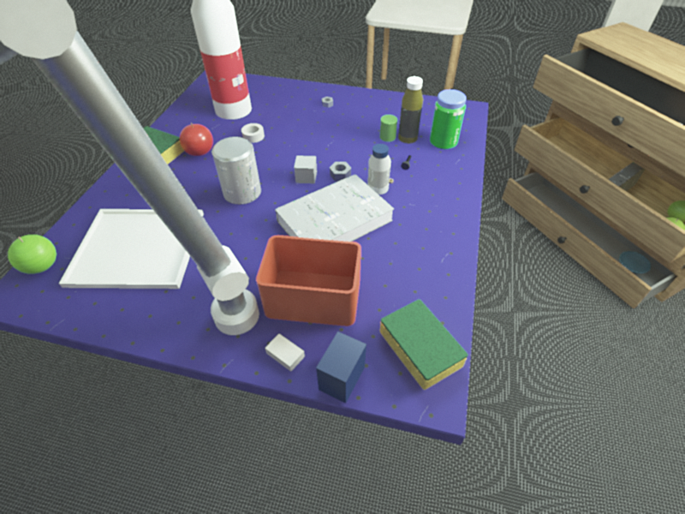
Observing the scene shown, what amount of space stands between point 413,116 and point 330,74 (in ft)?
5.869

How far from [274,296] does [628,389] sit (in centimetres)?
117.6

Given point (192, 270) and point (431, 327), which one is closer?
point (431, 327)

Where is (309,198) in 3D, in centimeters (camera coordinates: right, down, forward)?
(-6.2, -11.1, 83.0)

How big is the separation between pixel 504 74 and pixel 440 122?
192.5 centimetres

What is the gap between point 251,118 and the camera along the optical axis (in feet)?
3.507

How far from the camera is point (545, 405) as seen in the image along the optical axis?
1247 millimetres

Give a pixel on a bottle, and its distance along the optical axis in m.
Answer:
(411,111), 0.936 m

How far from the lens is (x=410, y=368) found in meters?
0.617

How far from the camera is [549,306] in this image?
1472mm

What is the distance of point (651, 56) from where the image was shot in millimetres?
1296

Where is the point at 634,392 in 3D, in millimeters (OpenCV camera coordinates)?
(845, 393, 1271)

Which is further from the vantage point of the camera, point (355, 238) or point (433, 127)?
point (433, 127)

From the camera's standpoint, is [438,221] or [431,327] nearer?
[431,327]

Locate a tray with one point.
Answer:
(128,254)

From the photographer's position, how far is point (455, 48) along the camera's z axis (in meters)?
1.917

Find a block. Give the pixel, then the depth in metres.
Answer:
[284,352], 0.631 metres

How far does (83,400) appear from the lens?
1.265m

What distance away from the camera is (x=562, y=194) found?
179.3 centimetres

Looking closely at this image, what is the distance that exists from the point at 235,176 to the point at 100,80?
1.465 feet
